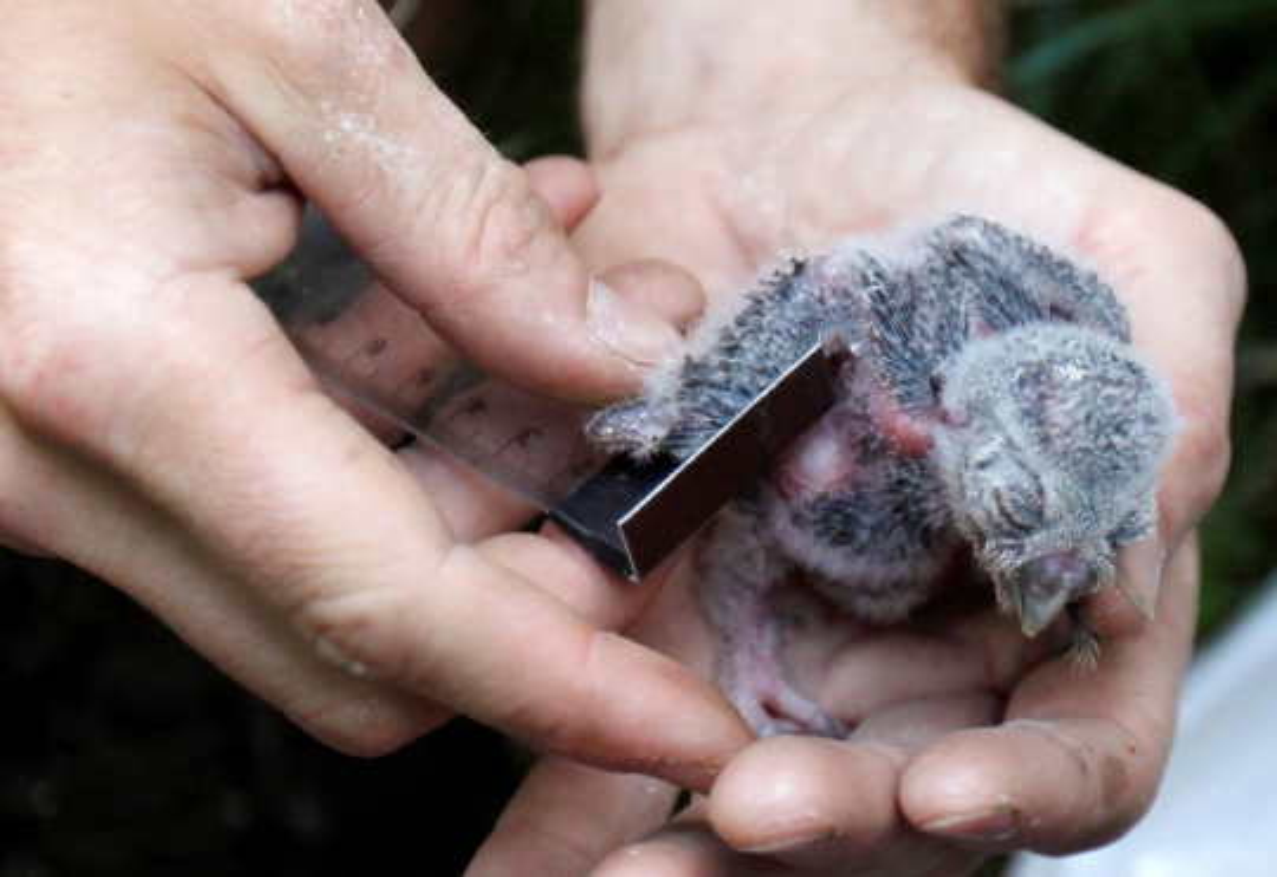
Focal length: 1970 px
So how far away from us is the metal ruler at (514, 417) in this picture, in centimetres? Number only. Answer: 30.5
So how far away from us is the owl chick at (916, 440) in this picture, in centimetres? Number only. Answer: 30.3
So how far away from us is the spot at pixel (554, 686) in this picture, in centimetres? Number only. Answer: 25.6
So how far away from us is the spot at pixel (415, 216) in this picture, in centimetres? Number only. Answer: 26.9
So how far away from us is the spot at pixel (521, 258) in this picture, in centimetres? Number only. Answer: 27.4
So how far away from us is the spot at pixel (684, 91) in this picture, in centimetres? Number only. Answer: 38.4
